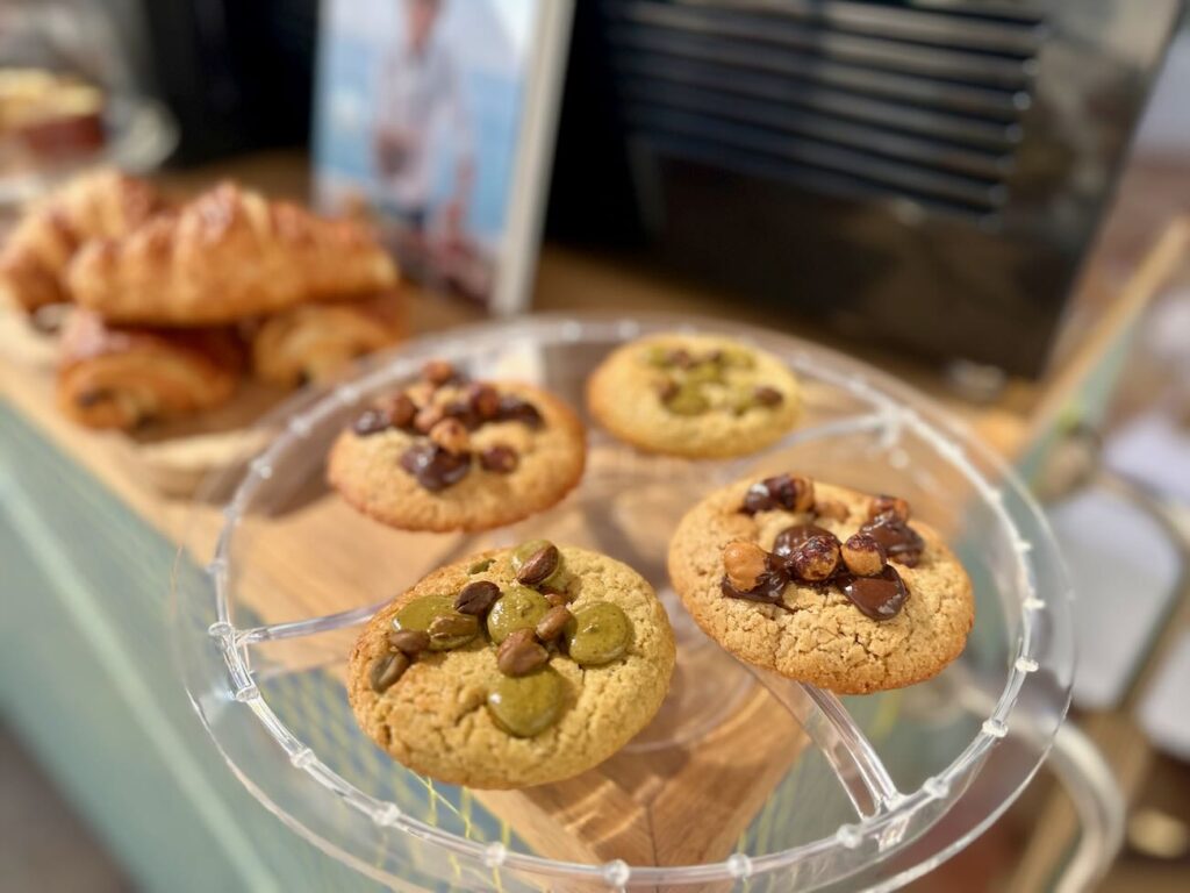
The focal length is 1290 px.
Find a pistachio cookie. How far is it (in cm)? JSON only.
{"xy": [514, 665], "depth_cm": 34.3}
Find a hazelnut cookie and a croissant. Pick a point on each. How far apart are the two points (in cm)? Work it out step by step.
Hazelnut cookie: at (822, 584), depth ≈ 37.1 cm
Croissant: at (228, 262), depth ≈ 55.2 cm
Difference in the image plane ≈ 25.3 cm
Depth difference = 55.2 - 37.1 = 18.1 cm
Total distance = √(difference in the image plane² + depth difference²) = √(25.3² + 18.1²) = 31.1 cm
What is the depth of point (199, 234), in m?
0.555
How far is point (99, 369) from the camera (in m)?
0.536
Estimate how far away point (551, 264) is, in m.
0.703
